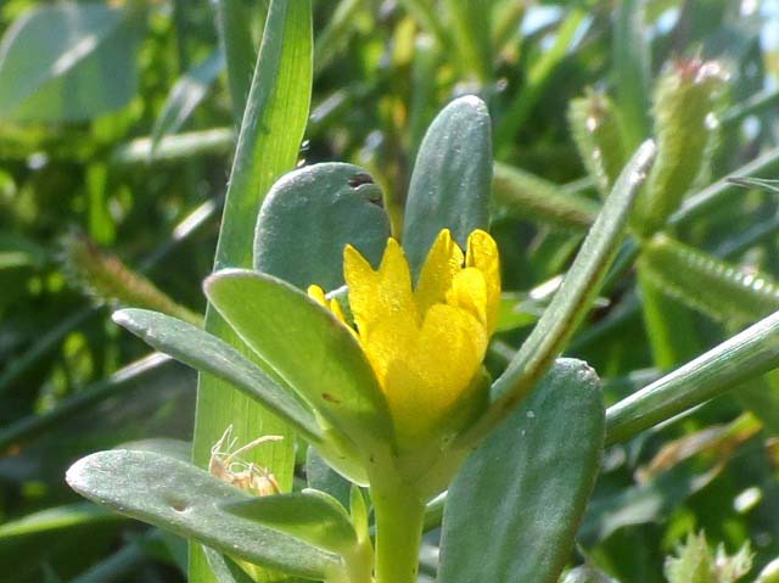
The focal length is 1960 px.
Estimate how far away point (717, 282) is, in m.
0.166
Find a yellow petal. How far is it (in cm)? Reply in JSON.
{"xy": [435, 369], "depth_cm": 11.5}
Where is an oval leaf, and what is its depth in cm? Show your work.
Location: (218, 364)
Opposite edges: (121, 310), (320, 430)
Apparent size = √((320 - 121)² + (430 - 310)²) = 232 px
Physical size ≈ 1.4 cm
Distance = focal length × physical size / apparent size = 1960 × 1.4 / 232 = 11.8 cm
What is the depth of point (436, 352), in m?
0.115
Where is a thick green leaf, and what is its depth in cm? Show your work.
Location: (570, 297)
Opposite edges: (477, 438), (653, 144)
Apparent size = √((653 - 477)² + (438 - 144)²) = 343 px
Physical size ≈ 2.0 cm
Distance = focal length × physical size / apparent size = 1960 × 2.0 / 343 = 11.4 cm
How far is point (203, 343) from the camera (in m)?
0.115
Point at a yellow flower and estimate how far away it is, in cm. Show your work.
Location: (422, 325)
Opposite edges: (410, 437), (444, 230)
Apparent size = √((444 - 410)² + (437 - 230)²) = 210 px
Physical size ≈ 1.2 cm
Distance = focal length × physical size / apparent size = 1960 × 1.2 / 210 = 11.2 cm
